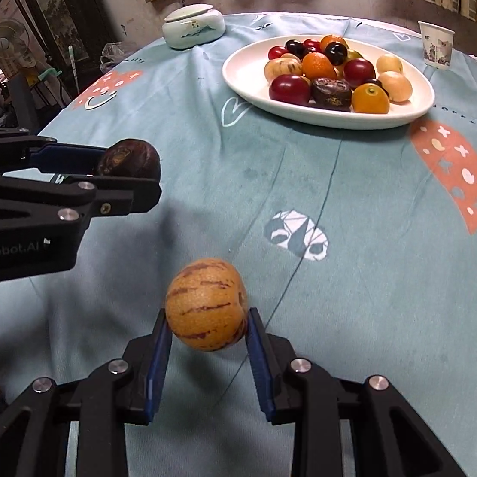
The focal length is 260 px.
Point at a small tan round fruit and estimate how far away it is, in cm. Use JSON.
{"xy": [396, 84], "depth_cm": 18.8}
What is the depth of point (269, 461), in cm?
10.4
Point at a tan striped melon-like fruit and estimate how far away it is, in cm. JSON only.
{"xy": [208, 307], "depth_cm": 9.4}
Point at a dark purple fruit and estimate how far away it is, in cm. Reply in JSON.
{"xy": [129, 158], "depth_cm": 13.1}
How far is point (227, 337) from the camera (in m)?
0.10
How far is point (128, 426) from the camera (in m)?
0.13
